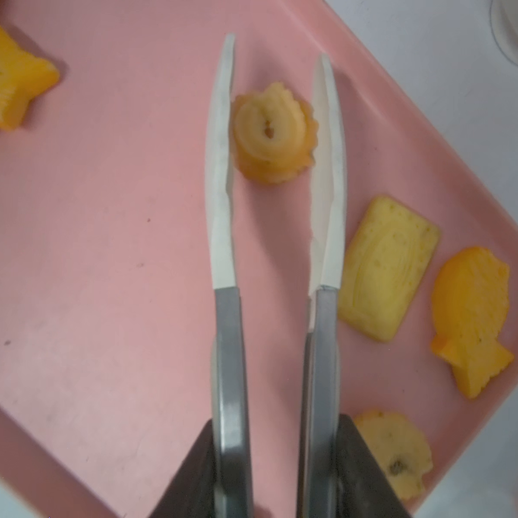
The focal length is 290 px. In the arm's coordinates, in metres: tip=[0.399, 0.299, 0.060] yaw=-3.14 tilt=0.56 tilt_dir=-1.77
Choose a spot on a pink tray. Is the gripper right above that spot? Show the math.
Pink tray: at (19, 272)
Going straight down, the gripper lands at: (255, 395)
Offset right in the picture ≈ -0.102 m
Offset up in the picture ≈ 0.050 m
Picture right, in the arm's axes = (cos(yaw), sin(yaw)) = (cos(-3.14), sin(-3.14)) = (-1.000, -0.002)
Picture up, in the arm's axes = (-sin(yaw), cos(yaw)) = (0.002, -1.000)
Move = offset right * picture right + offset up * picture up = -0.102 * (-1.000, -0.002) + 0.050 * (0.002, -1.000) = (0.102, -0.050) m
Goal = tip + move = (0.399, 0.299) + (0.102, -0.050) = (0.501, 0.249) m
Distance to move = sqrt(0.102^2 + (-0.050)^2) = 0.114 m
Lined up (within 0.02 m)? 0.114 >= 0.02, so no
